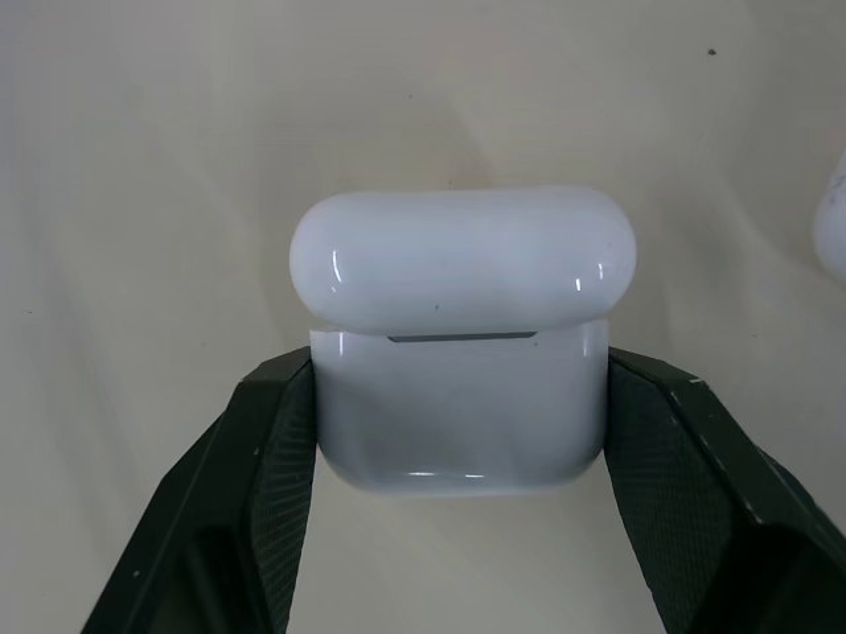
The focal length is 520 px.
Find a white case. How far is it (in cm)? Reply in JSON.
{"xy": [461, 346], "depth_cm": 8.1}
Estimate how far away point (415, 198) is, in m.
0.080
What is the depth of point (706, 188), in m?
0.106
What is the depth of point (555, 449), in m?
0.084
